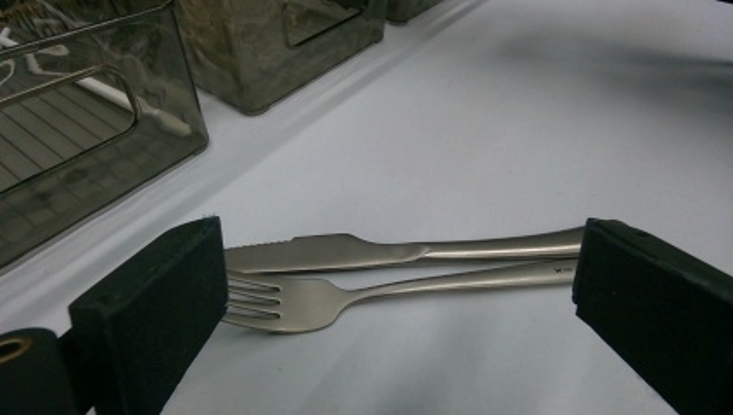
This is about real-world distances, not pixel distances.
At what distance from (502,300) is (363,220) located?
0.073 m

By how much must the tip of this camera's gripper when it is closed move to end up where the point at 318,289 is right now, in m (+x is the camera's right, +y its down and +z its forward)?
(-0.030, 0.027, 0.043)

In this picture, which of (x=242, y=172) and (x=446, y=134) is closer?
(x=242, y=172)

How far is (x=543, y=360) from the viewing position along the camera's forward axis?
144mm

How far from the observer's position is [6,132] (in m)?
0.186

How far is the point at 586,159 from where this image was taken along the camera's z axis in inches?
8.90

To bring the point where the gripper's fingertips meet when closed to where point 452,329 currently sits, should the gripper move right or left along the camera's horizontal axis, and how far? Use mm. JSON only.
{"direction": "right", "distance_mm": 25}

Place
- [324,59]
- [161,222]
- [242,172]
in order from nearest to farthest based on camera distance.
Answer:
[161,222], [242,172], [324,59]

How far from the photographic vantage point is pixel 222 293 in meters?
0.085

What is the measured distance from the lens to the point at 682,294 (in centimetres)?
6.2

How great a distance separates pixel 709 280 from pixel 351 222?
13.9cm

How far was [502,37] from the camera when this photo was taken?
333mm

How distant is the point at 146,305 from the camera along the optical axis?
64 mm

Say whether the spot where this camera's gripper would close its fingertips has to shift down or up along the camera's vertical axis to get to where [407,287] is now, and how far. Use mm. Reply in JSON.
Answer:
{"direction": "down", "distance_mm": 26}

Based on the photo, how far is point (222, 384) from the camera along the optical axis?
132mm

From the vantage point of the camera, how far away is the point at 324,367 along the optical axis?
13.8 centimetres

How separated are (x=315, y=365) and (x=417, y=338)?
40 mm

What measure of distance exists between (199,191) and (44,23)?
0.215 meters

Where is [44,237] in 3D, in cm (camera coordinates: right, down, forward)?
(-13.9, 1.3, 16.1)

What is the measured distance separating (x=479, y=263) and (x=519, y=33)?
0.264 metres

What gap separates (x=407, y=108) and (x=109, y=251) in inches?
7.33

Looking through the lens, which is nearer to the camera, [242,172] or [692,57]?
[242,172]

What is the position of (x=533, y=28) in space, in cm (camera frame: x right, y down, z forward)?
(15.5, -16.7, 34.7)

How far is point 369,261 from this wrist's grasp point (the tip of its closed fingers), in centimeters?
5.6

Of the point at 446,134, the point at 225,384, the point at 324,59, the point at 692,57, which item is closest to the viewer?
the point at 225,384

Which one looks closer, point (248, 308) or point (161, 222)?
point (248, 308)

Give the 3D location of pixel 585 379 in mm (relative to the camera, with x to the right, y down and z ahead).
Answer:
(82, 65, 140)
